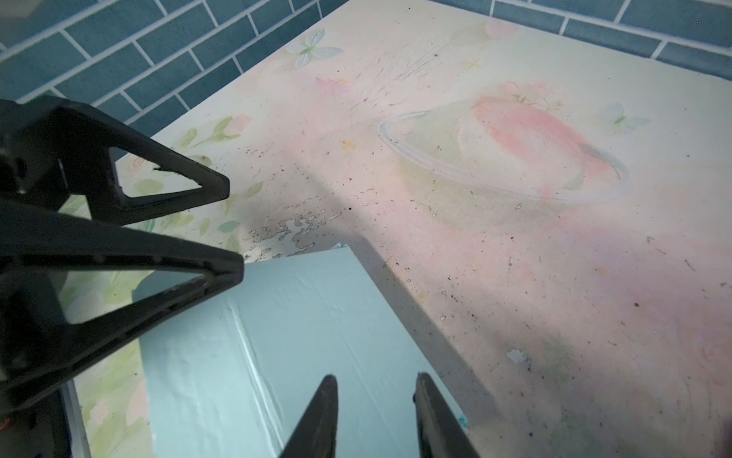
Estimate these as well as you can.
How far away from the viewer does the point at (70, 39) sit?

0.358m.

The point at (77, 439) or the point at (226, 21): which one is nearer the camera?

The point at (77, 439).

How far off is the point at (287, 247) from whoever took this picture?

0.287m.

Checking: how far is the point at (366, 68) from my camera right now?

0.420m.

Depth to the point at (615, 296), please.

0.216m.

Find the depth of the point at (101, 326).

0.098m.

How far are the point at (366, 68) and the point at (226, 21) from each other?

0.283m.

